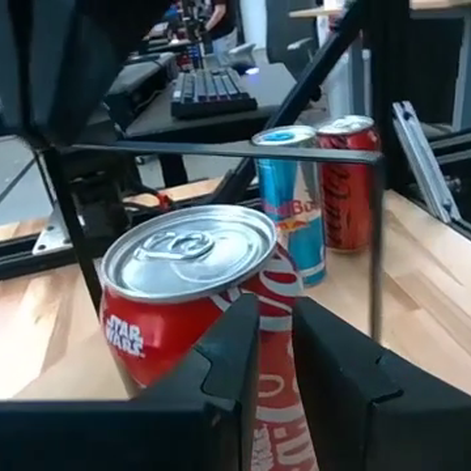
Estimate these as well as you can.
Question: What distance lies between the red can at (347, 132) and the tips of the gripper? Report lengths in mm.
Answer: 295 millimetres

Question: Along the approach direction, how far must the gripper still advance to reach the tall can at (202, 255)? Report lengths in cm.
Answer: 2.5 centimetres

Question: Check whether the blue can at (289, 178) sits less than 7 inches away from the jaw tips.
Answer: No

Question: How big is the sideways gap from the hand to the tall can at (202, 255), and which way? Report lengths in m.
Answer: 0.021 metres left

